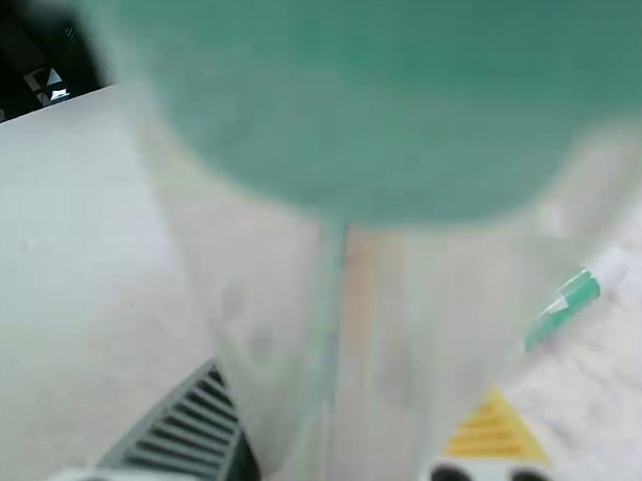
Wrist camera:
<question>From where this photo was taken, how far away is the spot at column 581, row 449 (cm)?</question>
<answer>18.7cm</answer>
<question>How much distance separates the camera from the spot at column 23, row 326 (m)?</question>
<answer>0.253m</answer>
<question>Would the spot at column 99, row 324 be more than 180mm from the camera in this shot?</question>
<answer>Yes</answer>
